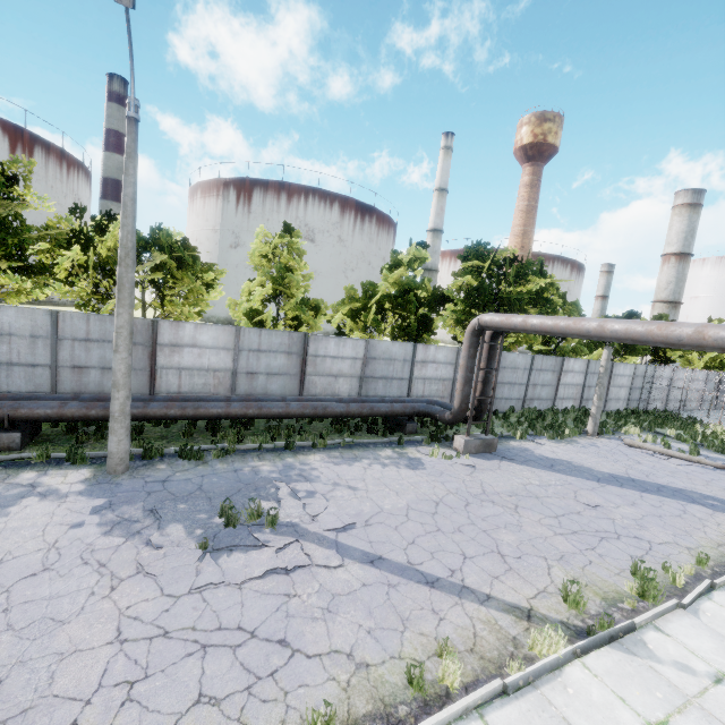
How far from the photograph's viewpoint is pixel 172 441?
1176cm

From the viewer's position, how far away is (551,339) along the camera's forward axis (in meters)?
29.3

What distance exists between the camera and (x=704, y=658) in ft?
18.5

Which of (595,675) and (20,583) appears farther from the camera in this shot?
(20,583)

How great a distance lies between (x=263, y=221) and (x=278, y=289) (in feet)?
215

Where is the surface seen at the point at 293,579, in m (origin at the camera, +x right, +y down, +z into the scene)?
(-1.19, 3.78, 6.32)

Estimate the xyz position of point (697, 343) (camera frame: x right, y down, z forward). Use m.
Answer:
(7.14, -0.40, 7.73)

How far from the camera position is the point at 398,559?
7.20 meters

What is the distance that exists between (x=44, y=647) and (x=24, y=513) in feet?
12.4

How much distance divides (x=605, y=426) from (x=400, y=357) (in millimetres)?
13245

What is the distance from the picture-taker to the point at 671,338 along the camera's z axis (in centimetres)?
811

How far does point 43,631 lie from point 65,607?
0.40 metres

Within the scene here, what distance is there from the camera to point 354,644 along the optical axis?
17.1 feet

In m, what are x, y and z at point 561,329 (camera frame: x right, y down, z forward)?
(5.75, -0.97, 10.48)

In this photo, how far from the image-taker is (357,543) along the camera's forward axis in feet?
24.8

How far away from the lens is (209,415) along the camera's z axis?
11.8 metres

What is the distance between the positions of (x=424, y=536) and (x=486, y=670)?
309cm

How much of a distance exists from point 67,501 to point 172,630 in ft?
15.3

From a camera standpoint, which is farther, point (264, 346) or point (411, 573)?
point (264, 346)

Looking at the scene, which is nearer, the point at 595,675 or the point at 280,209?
the point at 595,675

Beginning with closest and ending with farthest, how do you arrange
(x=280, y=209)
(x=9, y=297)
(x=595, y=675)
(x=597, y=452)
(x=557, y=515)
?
(x=595, y=675) < (x=557, y=515) < (x=9, y=297) < (x=597, y=452) < (x=280, y=209)

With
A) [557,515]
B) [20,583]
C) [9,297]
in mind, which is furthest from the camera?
[9,297]

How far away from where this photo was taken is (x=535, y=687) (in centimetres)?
488
